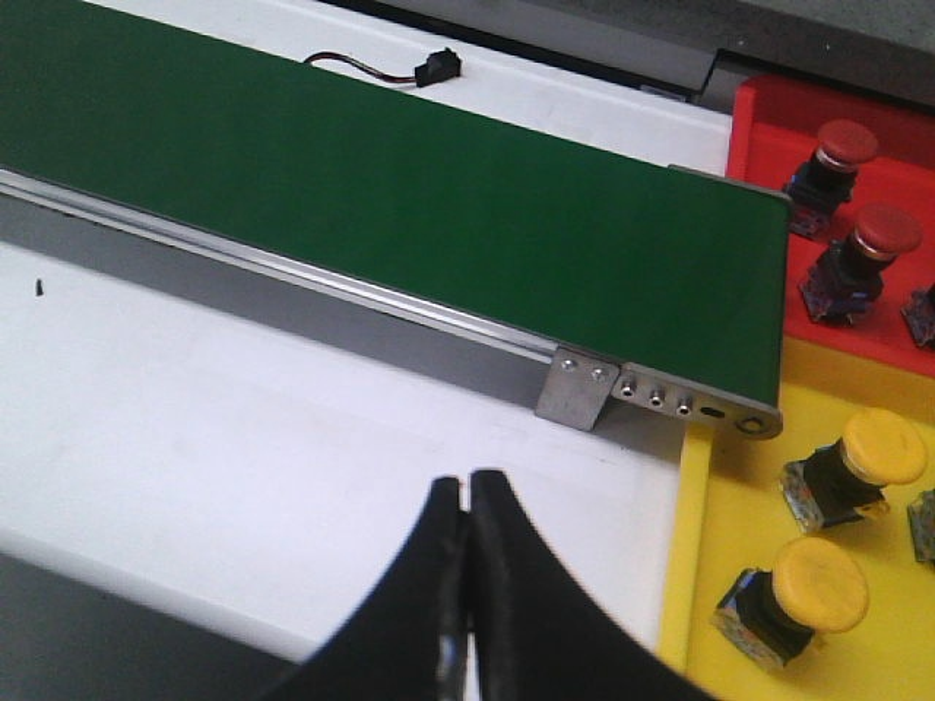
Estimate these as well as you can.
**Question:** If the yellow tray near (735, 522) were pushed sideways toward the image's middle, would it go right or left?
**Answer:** left

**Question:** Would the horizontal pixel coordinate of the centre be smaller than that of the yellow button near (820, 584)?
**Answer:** yes

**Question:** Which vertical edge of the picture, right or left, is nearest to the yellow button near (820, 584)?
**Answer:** right

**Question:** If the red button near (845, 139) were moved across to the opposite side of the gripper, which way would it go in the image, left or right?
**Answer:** left

